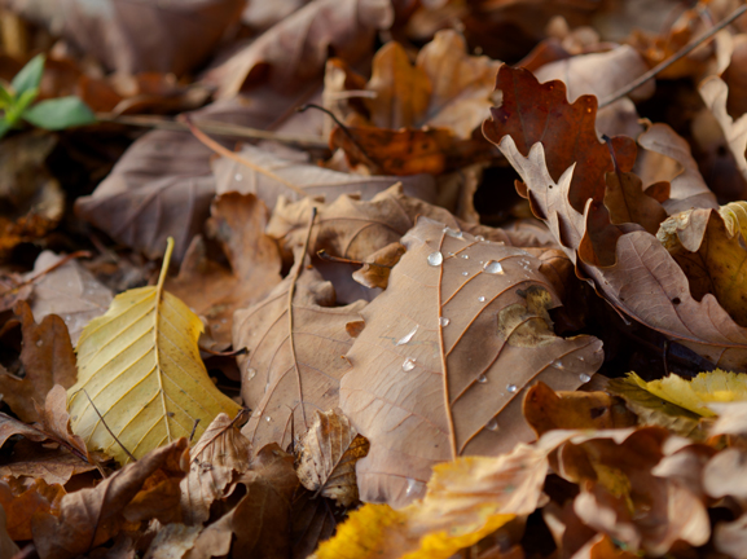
Q: Length of the small stick at (108, 428)?
A: 24 mm
Q: Give me the direct distance from the small stick at (108, 428) to the thin branch at (212, 128).
A: 152 mm
Q: Determine whether the veined leaf at (143, 375) is wider than 100 mm. (Y/N)
A: N
Q: Could you check which is nearer to the camera, the small stick at (108, 428) or the thin branch at (212, 128)?
A: the small stick
Q: Is the decaying leaf at (452, 359) nearer the camera than the veined leaf at (143, 375), or is it the reverse?
A: the decaying leaf
Q: If you measured straight from the decaying leaf at (452, 359) to the veined leaf at (143, 375) with a ruler, what would you get?
A: 92 mm
